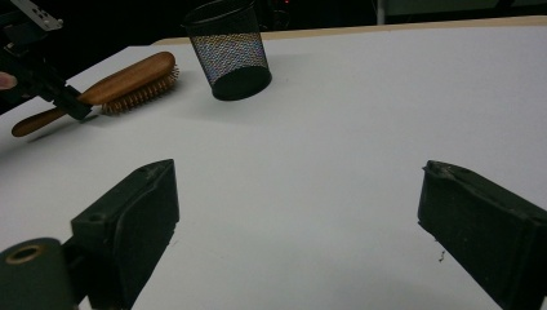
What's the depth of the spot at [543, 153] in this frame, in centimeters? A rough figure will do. approx. 19 centimeters
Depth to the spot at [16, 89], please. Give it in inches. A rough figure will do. approx. 13 inches
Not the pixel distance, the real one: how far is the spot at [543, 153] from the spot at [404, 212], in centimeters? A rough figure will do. approx. 11 centimeters
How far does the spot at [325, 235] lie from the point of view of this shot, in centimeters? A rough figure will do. approx. 18 centimeters
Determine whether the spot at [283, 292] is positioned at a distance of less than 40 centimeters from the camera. yes
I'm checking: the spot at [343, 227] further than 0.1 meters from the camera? yes
